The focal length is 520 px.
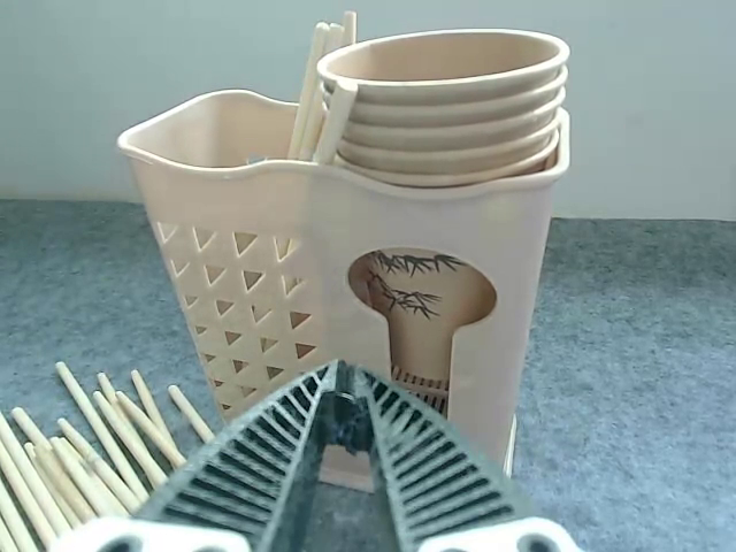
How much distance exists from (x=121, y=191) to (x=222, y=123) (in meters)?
0.35

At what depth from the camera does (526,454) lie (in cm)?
25.3

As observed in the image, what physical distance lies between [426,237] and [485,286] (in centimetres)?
2.8

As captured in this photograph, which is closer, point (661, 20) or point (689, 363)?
point (689, 363)

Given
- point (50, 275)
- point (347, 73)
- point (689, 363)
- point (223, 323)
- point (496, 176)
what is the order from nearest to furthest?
point (496, 176)
point (347, 73)
point (223, 323)
point (689, 363)
point (50, 275)

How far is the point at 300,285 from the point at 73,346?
23.1 centimetres

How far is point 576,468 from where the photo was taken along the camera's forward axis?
24.5 cm

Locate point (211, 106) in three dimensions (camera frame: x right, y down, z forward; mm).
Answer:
(-72, -72, 219)

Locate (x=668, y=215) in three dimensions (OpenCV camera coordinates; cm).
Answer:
(24.4, -5.2, 44.3)

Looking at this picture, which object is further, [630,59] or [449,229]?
[630,59]

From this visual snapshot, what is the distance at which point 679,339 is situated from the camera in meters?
0.32

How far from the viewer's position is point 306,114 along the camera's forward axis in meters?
0.22

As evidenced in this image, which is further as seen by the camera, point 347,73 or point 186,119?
point 186,119

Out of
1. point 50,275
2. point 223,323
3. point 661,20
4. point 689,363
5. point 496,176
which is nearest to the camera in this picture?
point 496,176

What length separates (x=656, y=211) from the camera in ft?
1.45

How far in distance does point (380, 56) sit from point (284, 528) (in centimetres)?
15.7

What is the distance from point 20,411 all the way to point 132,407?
6.4 cm

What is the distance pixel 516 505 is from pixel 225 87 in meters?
0.44

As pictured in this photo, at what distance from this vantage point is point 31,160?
1.691 feet

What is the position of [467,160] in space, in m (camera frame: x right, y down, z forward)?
(0.023, -0.031, 0.140)

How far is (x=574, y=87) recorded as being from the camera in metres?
0.40

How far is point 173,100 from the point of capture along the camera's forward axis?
459mm

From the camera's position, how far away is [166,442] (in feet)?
0.86
